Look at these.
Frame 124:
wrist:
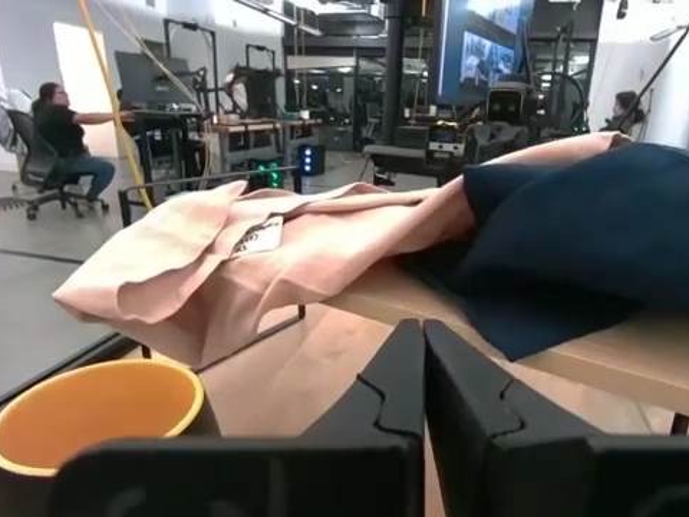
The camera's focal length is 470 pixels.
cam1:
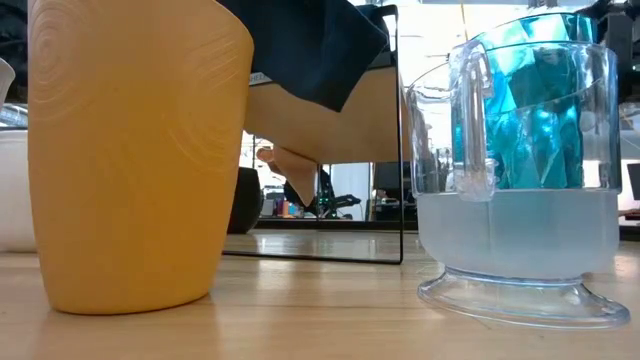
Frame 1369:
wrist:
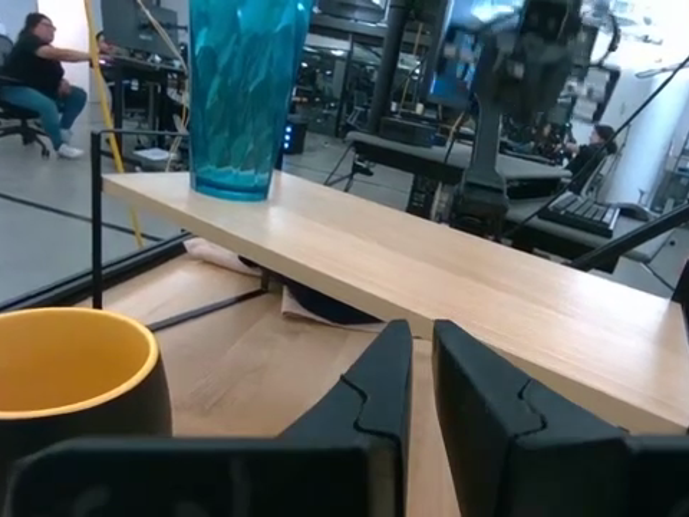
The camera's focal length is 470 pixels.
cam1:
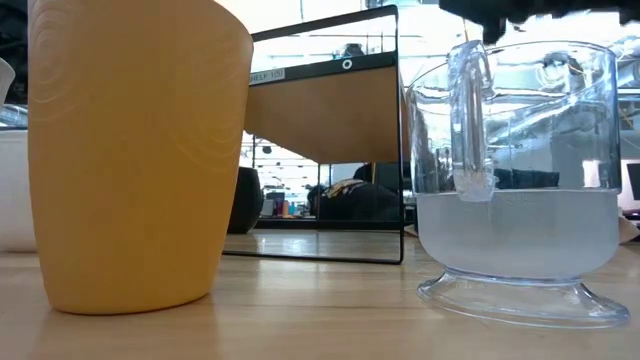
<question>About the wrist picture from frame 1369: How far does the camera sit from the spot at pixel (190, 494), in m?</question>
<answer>Close to 0.037 m.</answer>
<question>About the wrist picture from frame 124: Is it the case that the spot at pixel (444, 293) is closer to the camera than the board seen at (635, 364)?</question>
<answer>No.</answer>
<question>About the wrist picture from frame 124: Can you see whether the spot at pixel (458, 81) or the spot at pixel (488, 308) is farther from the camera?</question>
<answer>The spot at pixel (458, 81) is further.</answer>
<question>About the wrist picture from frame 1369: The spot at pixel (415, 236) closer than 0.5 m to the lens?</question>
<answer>Yes.</answer>
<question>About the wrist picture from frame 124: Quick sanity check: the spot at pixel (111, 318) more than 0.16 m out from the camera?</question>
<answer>Yes.</answer>
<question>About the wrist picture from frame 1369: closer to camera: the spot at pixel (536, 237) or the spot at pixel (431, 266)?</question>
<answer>The spot at pixel (431, 266) is nearer.</answer>
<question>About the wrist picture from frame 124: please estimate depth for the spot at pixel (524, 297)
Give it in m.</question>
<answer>Its depth is about 0.245 m.</answer>
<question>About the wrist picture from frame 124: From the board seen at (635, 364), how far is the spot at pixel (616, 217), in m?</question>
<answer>I'd say 0.069 m.</answer>
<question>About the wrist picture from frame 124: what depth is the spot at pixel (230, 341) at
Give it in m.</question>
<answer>I'd estimate 0.309 m.</answer>
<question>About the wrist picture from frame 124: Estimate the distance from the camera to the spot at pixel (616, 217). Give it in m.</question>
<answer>About 0.186 m from the camera.</answer>
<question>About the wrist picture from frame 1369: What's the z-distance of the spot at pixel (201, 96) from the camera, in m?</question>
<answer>It's roughly 0.356 m from the lens.</answer>
